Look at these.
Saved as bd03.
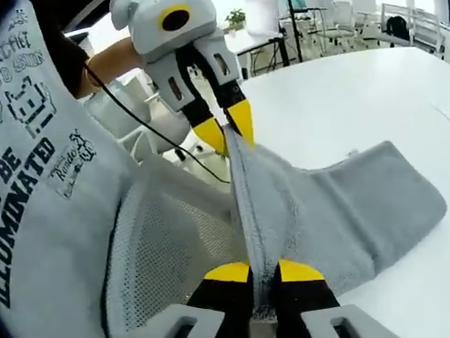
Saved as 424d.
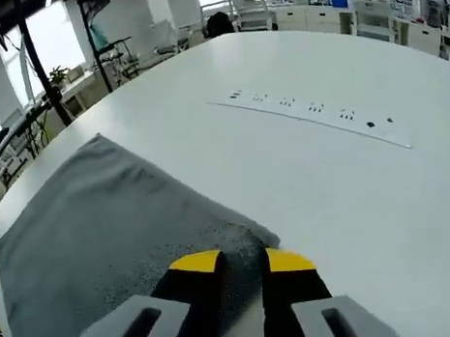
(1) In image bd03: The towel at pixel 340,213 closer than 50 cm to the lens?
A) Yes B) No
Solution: A) Yes
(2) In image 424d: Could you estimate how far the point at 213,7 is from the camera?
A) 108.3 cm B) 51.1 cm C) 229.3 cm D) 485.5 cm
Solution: C) 229.3 cm
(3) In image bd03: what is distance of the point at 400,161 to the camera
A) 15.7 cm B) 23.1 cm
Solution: B) 23.1 cm
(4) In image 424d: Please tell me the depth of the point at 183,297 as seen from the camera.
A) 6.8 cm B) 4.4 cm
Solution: A) 6.8 cm
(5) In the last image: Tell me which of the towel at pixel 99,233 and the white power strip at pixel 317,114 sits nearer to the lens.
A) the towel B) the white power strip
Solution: A) the towel
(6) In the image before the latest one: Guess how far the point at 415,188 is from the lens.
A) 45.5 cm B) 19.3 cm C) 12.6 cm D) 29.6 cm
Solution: B) 19.3 cm
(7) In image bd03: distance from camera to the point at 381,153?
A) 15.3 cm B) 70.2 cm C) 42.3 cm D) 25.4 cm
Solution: D) 25.4 cm
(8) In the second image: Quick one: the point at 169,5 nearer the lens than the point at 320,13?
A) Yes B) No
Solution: B) No
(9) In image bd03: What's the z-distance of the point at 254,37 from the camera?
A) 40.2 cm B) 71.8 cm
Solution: B) 71.8 cm
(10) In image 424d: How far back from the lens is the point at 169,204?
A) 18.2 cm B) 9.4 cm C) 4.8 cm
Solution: A) 18.2 cm
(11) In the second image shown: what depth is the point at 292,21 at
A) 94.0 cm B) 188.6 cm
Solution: B) 188.6 cm
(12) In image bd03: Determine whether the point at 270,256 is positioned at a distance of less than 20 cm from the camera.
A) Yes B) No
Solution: A) Yes
